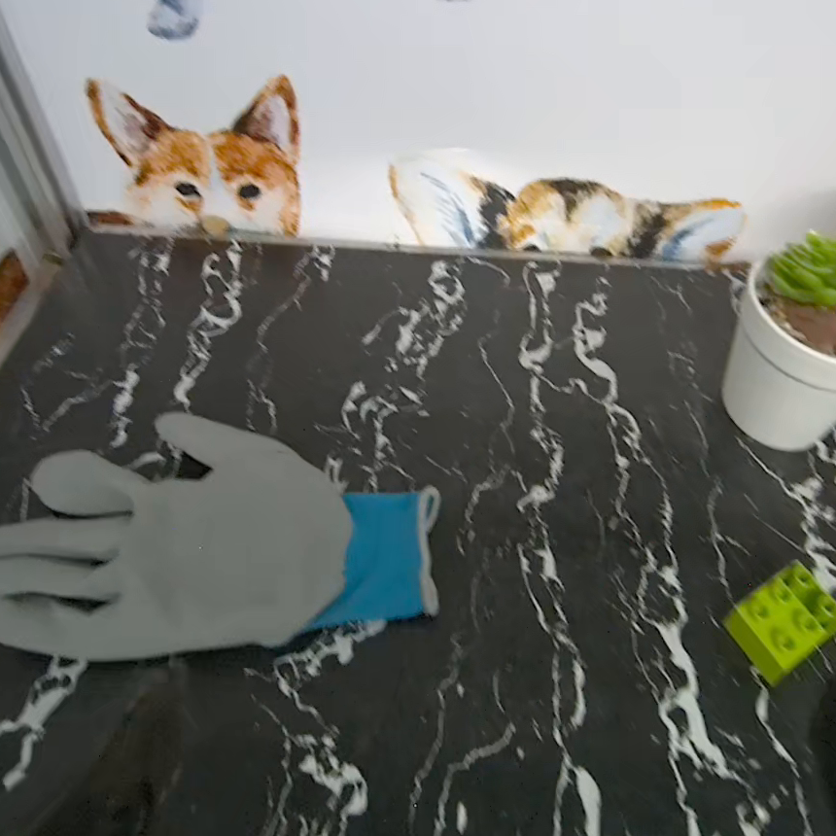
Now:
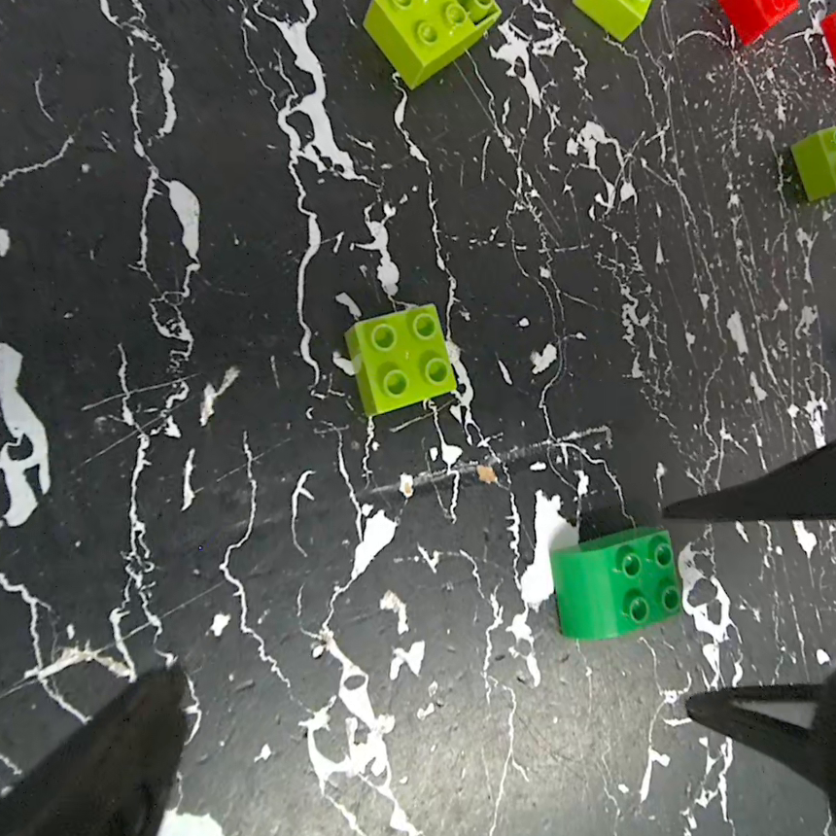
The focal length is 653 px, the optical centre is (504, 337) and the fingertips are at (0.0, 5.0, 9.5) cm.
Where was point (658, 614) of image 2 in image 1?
out of view
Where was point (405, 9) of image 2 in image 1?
[763, 619]
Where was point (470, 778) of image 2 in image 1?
out of view
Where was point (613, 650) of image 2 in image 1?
out of view
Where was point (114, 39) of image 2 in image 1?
[545, 642]
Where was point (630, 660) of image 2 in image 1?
out of view
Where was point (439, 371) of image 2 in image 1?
out of view
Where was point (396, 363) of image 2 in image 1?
out of view
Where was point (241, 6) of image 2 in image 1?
[631, 612]
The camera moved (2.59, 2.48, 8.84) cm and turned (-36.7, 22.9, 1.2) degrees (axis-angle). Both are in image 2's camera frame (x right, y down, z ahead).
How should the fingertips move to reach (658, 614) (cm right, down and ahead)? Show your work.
Same point in image 1: out of view, so can't triangulate
Depth by eye ≈ 25.9 cm
Right of the camera ≈ 6.1 cm
Down from the camera ≈ 10.3 cm
Offset = (right, down, depth) − fingertips = (6.1, 10.3, 25.9) − (0.0, 5.0, 9.5) = (6.1, 5.3, 16.4) cm
Between the fingers? no
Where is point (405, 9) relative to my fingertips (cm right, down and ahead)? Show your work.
Same point in image 1: (763, 619)
Lens distortion: small, but non-square pixels can throw off triangulation
Depth by eye ≈ 25.6 cm
Right of the camera ≈ -3.8 cm
Down from the camera ≈ -12.0 cm
Offset = (right, down, depth) − fingertips = (-3.8, -12.0, 25.6) − (0.0, 5.0, 9.5) = (-3.8, -17.0, 16.1) cm
Between the fingers? no
